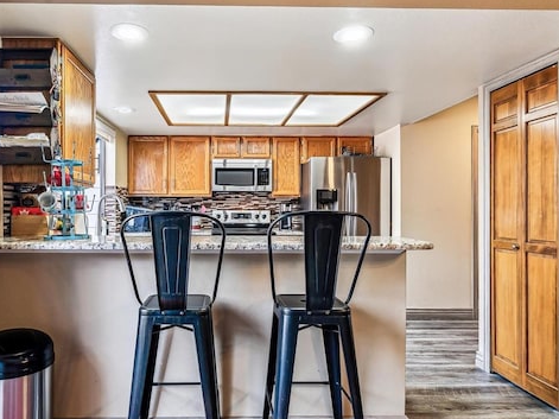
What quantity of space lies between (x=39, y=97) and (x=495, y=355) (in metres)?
3.26

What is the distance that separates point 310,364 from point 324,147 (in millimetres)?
3123

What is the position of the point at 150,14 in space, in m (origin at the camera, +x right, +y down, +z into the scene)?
(-0.61, -0.91, 1.82)

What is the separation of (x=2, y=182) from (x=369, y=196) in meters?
3.36

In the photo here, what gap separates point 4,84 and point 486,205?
122 inches

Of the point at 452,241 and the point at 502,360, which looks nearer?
the point at 502,360

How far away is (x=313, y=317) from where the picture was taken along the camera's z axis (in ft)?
5.45

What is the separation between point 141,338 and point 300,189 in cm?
333

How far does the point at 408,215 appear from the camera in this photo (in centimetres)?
430

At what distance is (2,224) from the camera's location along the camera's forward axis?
6.41ft

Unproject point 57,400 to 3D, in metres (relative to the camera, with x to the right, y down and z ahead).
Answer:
(-1.11, 0.95, 1.91)

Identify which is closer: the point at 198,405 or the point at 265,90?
the point at 198,405

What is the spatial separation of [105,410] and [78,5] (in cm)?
194

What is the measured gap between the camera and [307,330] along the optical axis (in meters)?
2.05

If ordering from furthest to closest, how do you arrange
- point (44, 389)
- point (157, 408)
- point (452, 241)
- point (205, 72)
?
point (452, 241) > point (205, 72) > point (157, 408) > point (44, 389)

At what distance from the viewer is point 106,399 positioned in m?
1.94

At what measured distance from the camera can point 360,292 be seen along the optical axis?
2.08 m

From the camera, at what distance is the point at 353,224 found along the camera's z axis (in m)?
4.18

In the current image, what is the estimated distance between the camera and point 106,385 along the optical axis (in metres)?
1.94

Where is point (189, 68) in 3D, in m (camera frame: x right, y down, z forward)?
(-0.56, -0.88, 2.45)

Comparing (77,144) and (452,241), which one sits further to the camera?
(452,241)

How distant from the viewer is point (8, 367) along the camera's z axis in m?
1.53

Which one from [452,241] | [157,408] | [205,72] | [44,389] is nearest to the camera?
[44,389]
